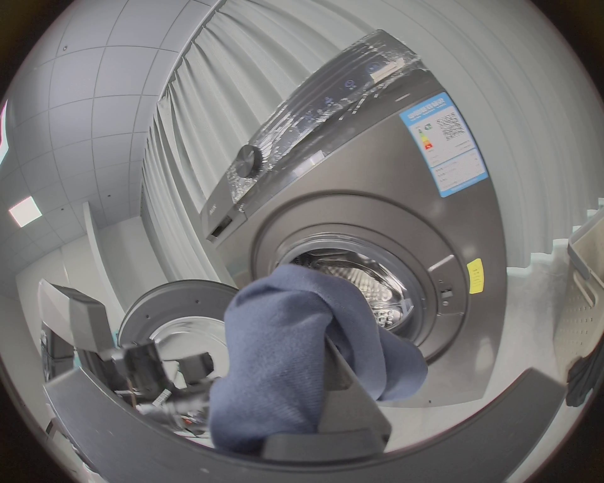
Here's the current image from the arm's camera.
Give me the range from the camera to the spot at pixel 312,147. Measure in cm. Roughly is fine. Estimated at 21 centimeters.
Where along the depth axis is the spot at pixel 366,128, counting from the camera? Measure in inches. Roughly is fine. The depth is 7 inches.
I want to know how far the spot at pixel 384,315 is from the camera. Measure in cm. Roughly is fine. About 52 centimeters from the camera.
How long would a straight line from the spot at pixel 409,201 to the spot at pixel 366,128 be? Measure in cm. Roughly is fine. Somewhere around 10 centimeters.
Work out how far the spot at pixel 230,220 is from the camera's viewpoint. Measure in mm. Its depth is about 359 millimeters.
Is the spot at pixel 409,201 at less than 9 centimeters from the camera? No
